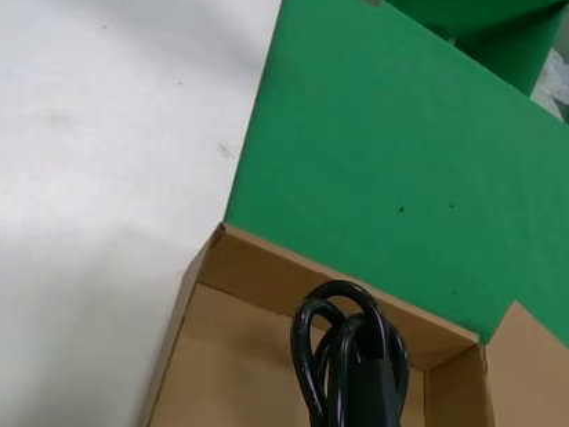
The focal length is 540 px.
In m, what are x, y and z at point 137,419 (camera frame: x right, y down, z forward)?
(-0.069, 0.097, 0.254)

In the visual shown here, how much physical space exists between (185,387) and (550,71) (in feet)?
10.390

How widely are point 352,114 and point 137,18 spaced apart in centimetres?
18.6

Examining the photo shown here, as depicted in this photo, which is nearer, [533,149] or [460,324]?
[460,324]

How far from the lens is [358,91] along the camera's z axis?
500 millimetres

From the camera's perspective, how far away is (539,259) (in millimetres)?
501

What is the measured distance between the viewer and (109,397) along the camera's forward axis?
0.837 feet

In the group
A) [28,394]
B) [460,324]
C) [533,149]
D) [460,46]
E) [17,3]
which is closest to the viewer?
[28,394]

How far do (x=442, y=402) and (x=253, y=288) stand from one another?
0.142 m

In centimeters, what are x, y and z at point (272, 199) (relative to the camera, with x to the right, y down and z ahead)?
(-0.7, -0.9, 37.8)

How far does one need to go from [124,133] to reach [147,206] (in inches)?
2.15

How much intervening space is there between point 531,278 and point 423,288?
143mm

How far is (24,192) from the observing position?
0.295 meters

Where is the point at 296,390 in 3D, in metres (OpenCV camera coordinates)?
(0.007, 0.101, 0.304)

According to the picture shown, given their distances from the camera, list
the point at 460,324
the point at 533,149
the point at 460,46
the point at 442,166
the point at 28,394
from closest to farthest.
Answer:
the point at 28,394
the point at 460,324
the point at 442,166
the point at 533,149
the point at 460,46

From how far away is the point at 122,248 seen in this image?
303 millimetres

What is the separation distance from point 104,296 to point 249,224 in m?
0.107

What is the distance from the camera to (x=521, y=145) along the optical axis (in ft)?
1.985

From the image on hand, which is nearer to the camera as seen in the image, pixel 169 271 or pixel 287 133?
pixel 169 271

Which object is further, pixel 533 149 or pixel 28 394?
pixel 533 149

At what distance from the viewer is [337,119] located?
46.3 cm

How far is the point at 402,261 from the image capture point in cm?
40.5

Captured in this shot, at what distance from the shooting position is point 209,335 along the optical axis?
298 mm
